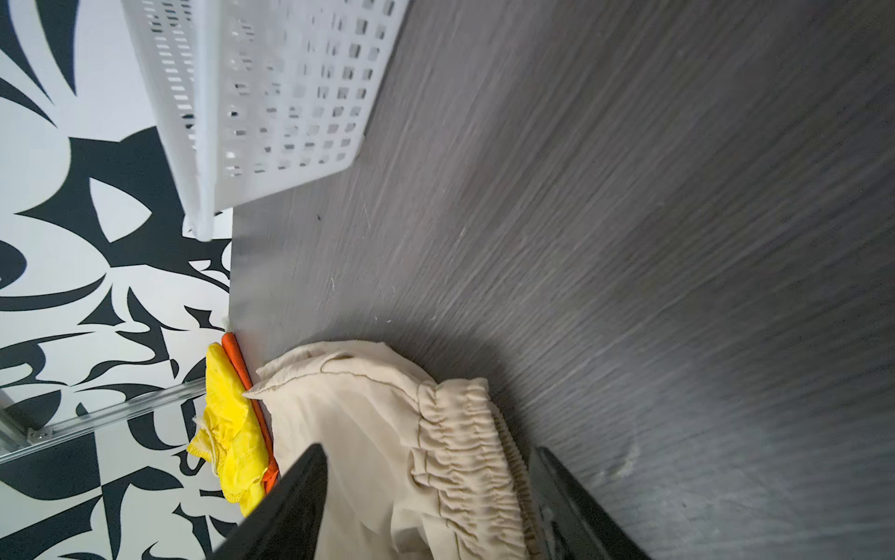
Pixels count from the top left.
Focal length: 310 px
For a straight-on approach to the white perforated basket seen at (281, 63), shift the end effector 6 centimeters left and 11 centimeters up.
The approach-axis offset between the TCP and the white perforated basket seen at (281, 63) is 10 centimeters.
